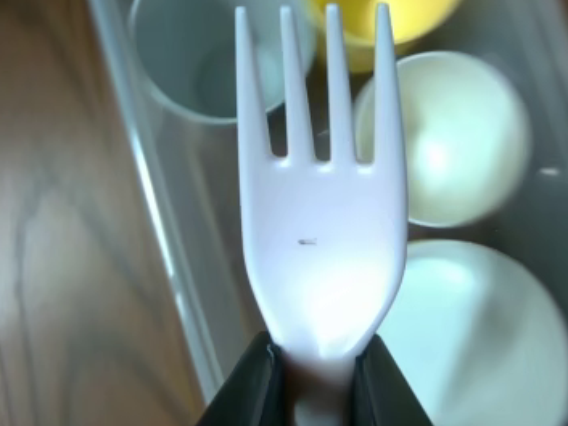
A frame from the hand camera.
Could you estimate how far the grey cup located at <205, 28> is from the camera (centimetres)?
27.1 cm.

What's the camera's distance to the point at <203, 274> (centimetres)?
30.2 cm.

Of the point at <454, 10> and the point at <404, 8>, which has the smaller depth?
The point at <404, 8>.

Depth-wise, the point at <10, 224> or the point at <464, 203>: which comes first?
The point at <464, 203>.

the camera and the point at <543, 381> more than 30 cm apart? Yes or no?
No.

